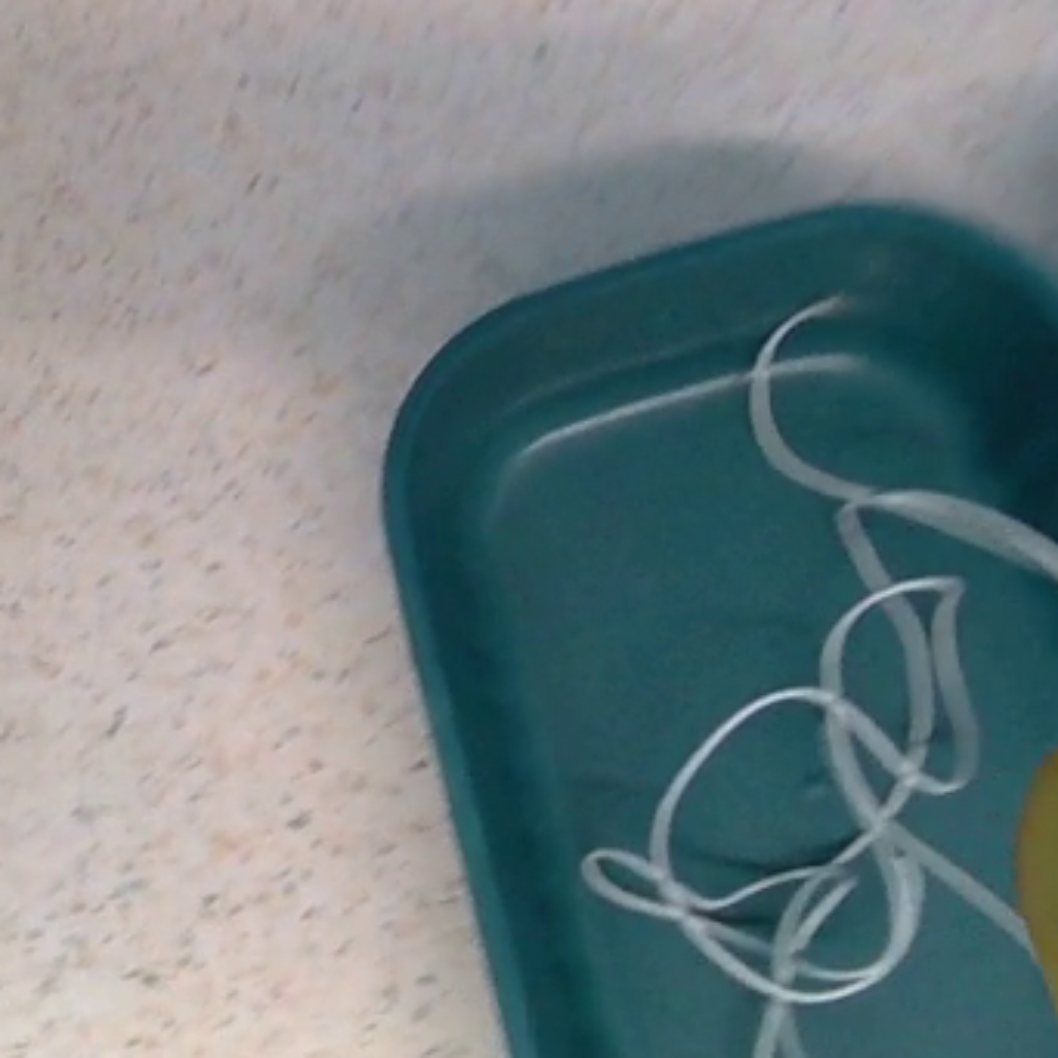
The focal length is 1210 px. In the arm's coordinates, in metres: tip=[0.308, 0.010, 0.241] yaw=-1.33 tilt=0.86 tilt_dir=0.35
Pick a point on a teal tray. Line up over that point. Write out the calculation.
Teal tray: at (607, 564)
Where the gripper would land: (537, 843)
Gap right in the image: about 0.020 m
Gap up in the image: about 0.070 m
Image right, in the arm's axes = (cos(yaw), sin(yaw)) = (cos(-1.33), sin(-1.33)) = (0.238, -0.971)
Image up, in the arm's axes = (-sin(yaw), cos(yaw)) = (0.971, 0.238)
Move = gap right * image right + gap up * image up = 0.020 * (0.238, -0.971) + 0.070 * (0.971, 0.238) = (0.073, -0.003) m
Goal = tip + move = (0.308, 0.010) + (0.073, -0.003) = (0.381, 0.007) m
Length of the move = sqrt(0.073^2 + (-0.003)^2) = 0.073 m
Already lined up (within 0.02 m)? 0.073 >= 0.02, so no
